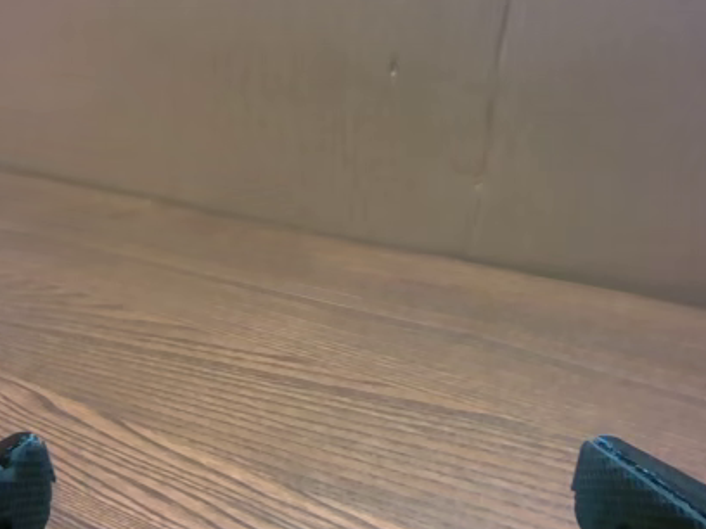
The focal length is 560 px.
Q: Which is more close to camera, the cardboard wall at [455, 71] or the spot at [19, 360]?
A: The spot at [19, 360].
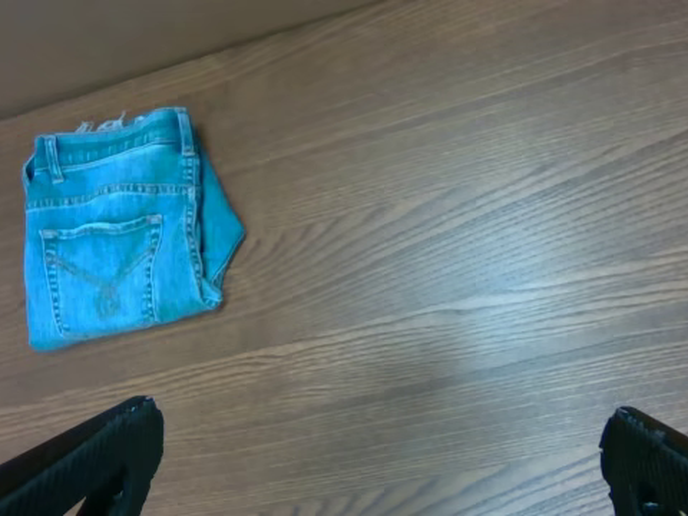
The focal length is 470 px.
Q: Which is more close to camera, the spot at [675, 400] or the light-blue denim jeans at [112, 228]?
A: The spot at [675, 400].
